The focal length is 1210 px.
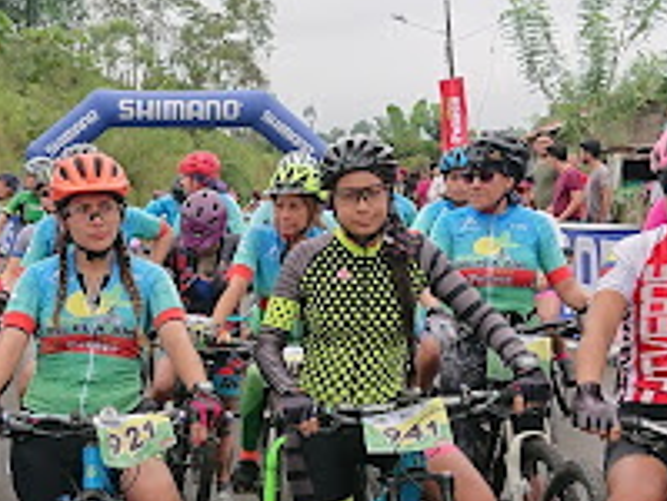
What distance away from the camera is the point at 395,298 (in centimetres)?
441

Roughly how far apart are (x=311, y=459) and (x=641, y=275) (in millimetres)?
1256

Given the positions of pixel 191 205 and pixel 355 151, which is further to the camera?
pixel 191 205

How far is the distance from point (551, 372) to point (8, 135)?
3902 centimetres

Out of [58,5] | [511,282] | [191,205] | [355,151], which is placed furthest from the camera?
[58,5]

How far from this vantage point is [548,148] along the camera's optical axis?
15019 millimetres

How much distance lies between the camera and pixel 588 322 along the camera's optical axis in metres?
4.07

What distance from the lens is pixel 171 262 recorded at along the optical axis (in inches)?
358

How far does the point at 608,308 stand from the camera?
13.3 feet

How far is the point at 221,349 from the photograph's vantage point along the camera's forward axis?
6.42 metres

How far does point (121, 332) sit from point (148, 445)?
2.00 ft

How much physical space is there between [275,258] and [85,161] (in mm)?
2603

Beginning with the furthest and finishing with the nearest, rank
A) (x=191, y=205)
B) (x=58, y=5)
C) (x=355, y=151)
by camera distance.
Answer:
(x=58, y=5) > (x=191, y=205) > (x=355, y=151)

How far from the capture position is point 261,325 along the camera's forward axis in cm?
435

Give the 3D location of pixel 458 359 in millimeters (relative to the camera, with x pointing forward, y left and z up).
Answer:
(6049, -608, -544)

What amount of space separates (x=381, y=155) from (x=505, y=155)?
2172mm

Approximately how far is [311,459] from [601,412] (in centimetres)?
100

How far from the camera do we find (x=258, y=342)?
4.27 m

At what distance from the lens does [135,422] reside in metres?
3.91

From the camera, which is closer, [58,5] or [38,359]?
[38,359]

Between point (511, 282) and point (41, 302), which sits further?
point (511, 282)

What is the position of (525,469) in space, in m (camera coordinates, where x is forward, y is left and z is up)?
(5.81, -0.90, -1.05)

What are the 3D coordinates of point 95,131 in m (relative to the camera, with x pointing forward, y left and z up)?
(24.19, 4.83, 2.37)
